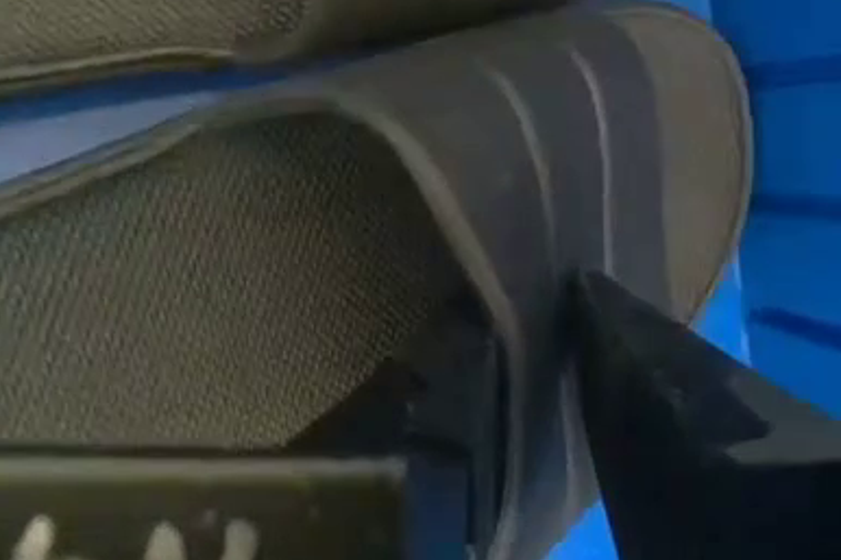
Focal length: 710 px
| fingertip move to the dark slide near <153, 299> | 6.0 cm left, 0.1 cm up, 0.5 cm forward |
